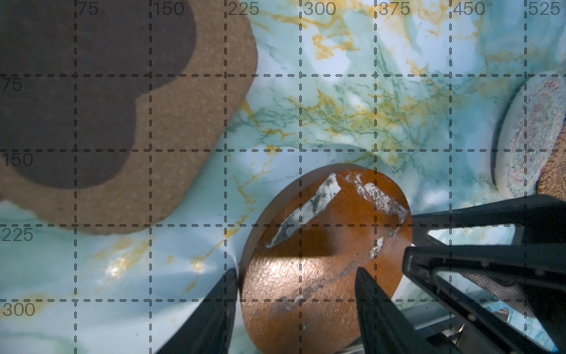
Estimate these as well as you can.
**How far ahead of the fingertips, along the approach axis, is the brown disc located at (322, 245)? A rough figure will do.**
1 centimeter.

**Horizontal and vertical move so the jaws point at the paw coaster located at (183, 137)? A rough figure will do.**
Left 4 centimeters and up 6 centimeters.

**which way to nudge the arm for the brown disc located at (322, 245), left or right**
Right.

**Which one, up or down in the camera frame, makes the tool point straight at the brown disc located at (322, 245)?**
Up.

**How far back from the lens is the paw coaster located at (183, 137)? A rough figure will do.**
7 centimeters.

